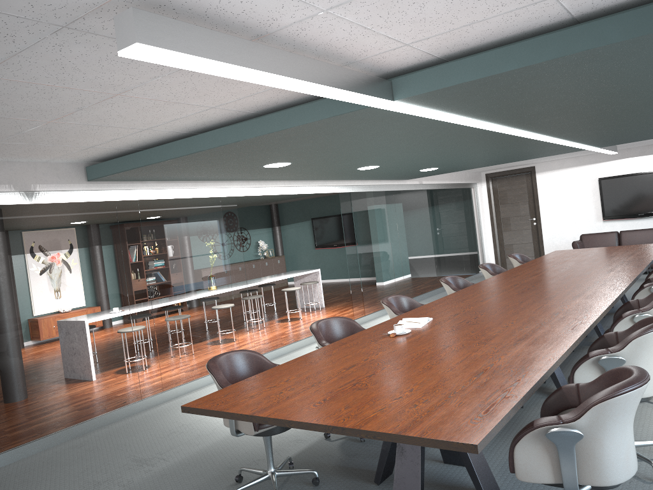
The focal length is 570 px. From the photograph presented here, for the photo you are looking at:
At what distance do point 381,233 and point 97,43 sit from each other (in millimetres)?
6840

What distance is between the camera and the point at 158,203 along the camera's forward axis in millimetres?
5359

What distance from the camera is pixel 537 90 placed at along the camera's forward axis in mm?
3167

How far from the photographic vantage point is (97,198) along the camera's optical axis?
15.9 feet

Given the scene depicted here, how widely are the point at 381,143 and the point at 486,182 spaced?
8138mm

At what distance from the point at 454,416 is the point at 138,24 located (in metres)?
1.64

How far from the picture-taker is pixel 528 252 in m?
11.8

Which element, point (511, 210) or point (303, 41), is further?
point (511, 210)

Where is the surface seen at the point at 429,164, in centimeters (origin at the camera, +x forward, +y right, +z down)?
(700, 128, -99)

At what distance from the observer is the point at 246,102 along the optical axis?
3.28 m

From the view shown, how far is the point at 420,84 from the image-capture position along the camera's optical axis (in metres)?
2.87

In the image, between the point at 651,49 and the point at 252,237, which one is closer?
the point at 651,49

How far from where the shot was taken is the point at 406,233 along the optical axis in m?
9.35

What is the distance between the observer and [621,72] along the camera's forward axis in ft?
9.68

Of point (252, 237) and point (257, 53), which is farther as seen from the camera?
point (252, 237)

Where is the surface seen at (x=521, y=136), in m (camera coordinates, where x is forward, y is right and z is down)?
(5.25, 1.82, -1.00)

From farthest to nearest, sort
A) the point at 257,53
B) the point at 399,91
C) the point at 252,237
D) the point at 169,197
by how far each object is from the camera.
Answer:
the point at 252,237, the point at 169,197, the point at 399,91, the point at 257,53

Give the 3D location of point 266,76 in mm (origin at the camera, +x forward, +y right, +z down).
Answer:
(2170, -229, -645)

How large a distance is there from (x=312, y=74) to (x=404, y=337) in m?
1.70

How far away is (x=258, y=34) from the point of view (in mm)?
2193

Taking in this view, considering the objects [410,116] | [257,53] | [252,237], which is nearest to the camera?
[257,53]

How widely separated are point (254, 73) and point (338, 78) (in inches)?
22.6

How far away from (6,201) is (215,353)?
8.09ft
